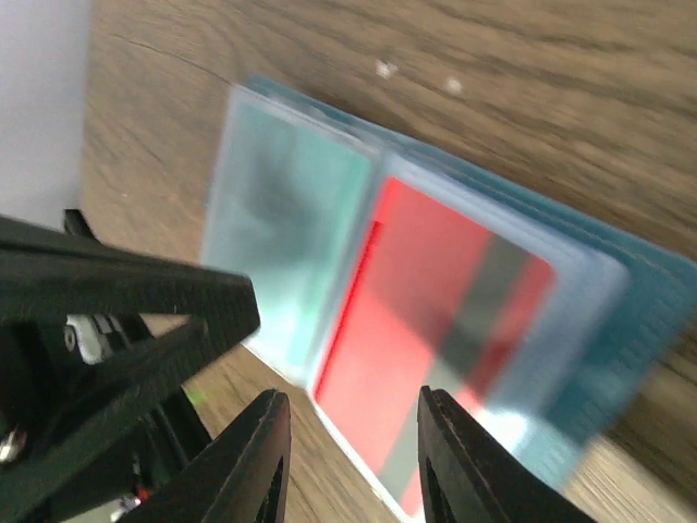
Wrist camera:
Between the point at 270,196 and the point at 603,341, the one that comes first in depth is the point at 603,341.
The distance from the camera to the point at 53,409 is one hundred twelve millimetres.
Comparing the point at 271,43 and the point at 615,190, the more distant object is the point at 271,43.
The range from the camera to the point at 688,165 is eighty-three millimetres.
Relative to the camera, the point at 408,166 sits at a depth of one hundred eighteen millimetres.
